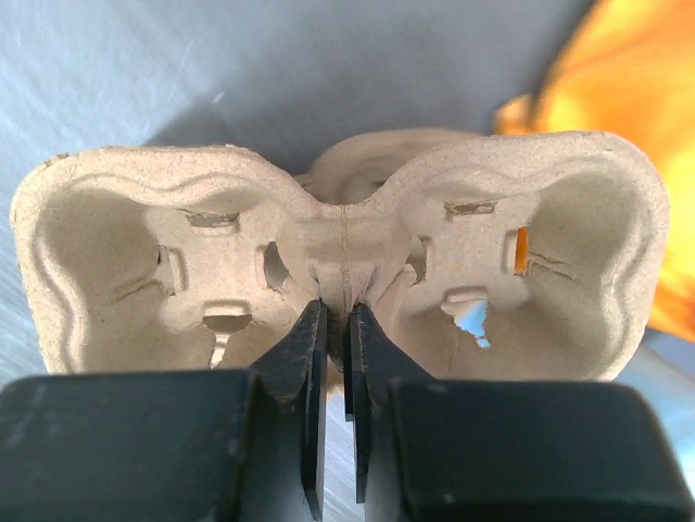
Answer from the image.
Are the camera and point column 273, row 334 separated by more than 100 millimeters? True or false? True
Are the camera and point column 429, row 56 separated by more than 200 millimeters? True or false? True
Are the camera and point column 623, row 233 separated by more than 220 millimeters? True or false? False
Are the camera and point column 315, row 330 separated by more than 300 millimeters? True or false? False
